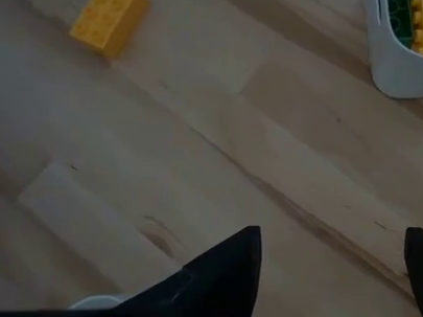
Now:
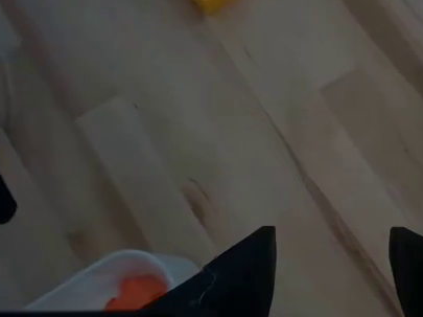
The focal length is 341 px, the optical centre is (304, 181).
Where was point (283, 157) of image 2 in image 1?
[225, 166]
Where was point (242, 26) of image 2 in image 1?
[148, 59]
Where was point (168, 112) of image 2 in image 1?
[104, 162]
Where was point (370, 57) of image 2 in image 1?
[276, 46]
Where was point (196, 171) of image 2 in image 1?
[148, 207]
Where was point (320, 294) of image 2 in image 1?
[302, 282]
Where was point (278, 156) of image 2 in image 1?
[220, 167]
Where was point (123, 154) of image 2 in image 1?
[73, 215]
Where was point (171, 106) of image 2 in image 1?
[105, 155]
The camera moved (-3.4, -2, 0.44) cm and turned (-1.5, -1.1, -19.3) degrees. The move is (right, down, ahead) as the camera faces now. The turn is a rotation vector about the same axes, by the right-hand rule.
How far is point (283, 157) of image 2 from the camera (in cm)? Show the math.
In image 1: (225, 166)
Lens distortion: small
Without the rotation = (225, 166) rotated by (1.5, 1.1, 19.3) degrees = (242, 133)
Disparity in x = 242 - 283 = -41 px
Pixels from centre = 242 - 304 = -62 px
Depth = (focal length * move right - pixels from centre * move ahead) / disparity = (341 * (-3.4) - (-62) * 0.44) / (-41) = (-1159.4 - (-27.28)) / (-41) = -1132.12 / (-41) = 27.6 cm
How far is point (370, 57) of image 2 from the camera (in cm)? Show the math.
In image 1: (276, 46)
Lens distortion: small
Without the rotation = (276, 46) rotated by (1.5, 1.1, 19.3) degrees = (330, 35)
Disparity in x = 330 - 370 = -40 px
Pixels from centre = 330 - 304 = 26 px
Depth = (focal length * move right - pixels from centre * move ahead) / disparity = (341 * (-3.4) - 26 * 0.44) / (-40) = (-1159.4 - 11.44) / (-40) = -1170.84 / (-40) = 29.3 cm
